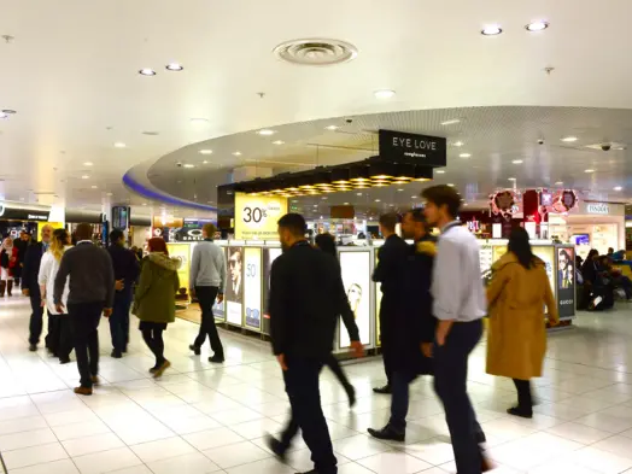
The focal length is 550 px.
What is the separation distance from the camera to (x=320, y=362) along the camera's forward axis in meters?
3.19

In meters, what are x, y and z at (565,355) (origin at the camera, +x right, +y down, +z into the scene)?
(3.20, 1.52, 7.26)

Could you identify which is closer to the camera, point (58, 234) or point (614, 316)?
point (58, 234)

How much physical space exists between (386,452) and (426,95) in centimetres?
408

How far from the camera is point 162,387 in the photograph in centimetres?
545

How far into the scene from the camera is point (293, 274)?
312 cm

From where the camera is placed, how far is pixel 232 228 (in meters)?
14.6

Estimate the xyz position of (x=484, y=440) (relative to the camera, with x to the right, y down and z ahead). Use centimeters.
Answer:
(118, 143, 392)

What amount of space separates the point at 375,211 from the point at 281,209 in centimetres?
1508

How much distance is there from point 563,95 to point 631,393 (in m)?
3.24

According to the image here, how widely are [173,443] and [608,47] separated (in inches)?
189

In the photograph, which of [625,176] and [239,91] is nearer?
[239,91]

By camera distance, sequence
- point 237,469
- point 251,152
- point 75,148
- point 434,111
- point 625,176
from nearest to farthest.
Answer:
point 237,469, point 434,111, point 75,148, point 251,152, point 625,176

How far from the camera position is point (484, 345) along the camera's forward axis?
7.85 meters

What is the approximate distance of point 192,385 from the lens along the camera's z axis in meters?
5.55

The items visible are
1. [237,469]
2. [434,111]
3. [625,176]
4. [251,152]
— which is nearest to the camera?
[237,469]

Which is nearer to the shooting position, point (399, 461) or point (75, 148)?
point (399, 461)

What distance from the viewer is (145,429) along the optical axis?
4222 millimetres

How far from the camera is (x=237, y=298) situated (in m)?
8.42

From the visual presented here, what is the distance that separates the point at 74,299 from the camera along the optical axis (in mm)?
5064

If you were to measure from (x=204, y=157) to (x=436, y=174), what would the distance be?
6433 millimetres

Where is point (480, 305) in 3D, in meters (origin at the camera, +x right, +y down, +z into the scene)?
(0.88, 0.37, 3.00)

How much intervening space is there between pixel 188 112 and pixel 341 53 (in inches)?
115
